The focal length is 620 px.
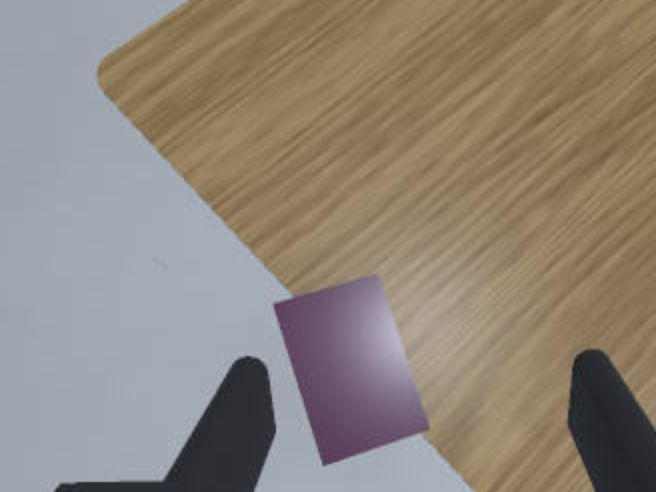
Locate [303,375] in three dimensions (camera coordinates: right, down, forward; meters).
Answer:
(-0.006, 0.033, 0.157)

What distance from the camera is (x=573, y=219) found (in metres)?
0.19

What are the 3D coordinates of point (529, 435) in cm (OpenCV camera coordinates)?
(5.9, 5.5, 16.9)

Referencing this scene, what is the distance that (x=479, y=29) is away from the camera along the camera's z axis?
21.0 cm

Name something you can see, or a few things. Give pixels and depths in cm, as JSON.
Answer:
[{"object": "block", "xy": [351, 369], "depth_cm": 15.7}]

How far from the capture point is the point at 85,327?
183 mm

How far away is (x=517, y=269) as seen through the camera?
0.607 ft

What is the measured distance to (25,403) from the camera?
0.18m

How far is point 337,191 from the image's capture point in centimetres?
19.3

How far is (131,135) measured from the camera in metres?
0.20

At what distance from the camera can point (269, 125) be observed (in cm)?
20.0
